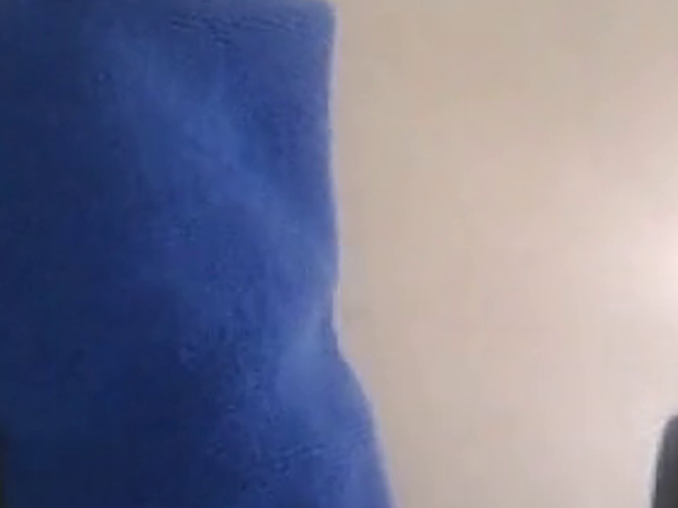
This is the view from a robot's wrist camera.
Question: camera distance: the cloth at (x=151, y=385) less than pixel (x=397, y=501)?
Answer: yes

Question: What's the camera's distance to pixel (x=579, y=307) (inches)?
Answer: 11.4 inches

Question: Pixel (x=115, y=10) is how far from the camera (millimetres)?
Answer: 168 millimetres

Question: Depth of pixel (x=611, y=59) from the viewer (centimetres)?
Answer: 32.7 centimetres

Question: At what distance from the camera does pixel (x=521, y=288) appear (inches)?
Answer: 10.9 inches

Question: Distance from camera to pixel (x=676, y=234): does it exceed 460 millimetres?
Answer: no

